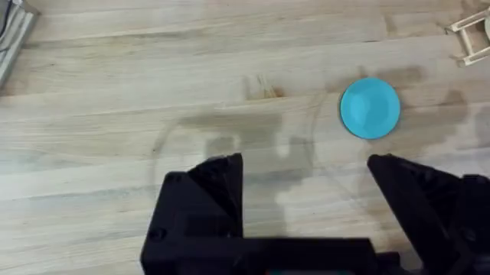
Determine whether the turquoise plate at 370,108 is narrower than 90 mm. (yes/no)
no
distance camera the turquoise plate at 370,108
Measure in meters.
0.529
